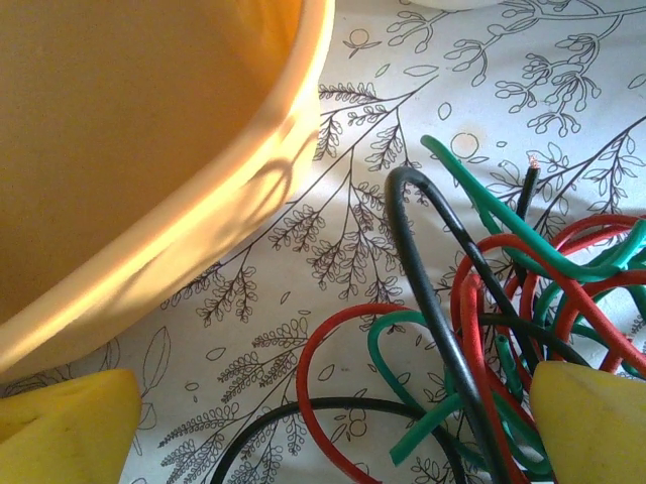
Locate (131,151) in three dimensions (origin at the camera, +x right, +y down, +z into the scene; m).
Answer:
(-0.070, -0.033, 0.141)

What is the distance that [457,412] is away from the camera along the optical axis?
11.7cm

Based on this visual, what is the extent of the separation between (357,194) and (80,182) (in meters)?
0.10

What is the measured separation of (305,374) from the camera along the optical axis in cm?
11.9

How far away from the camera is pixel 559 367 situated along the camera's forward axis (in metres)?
0.09

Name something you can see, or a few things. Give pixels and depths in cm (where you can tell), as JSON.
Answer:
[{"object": "red cable", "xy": [466, 313]}, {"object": "green cable", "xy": [485, 207]}, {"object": "counter", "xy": [303, 252], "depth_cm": 13.0}, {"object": "orange bin", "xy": [151, 151], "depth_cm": 14.0}, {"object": "black cable", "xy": [429, 292]}]

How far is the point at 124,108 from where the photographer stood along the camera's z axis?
14.4 centimetres

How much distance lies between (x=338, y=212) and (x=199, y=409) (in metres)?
0.08

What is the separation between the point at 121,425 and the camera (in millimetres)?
88

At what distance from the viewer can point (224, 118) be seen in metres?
0.14

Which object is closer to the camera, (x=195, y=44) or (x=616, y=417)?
(x=616, y=417)

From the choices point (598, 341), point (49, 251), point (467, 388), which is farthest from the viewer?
point (49, 251)

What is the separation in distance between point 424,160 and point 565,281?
58 millimetres

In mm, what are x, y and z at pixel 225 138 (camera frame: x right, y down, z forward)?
(-35, -36, 137)

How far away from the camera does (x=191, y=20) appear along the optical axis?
14.6 centimetres

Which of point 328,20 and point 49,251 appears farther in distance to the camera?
point 49,251

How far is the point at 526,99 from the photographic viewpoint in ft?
0.42

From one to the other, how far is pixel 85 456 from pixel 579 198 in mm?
146
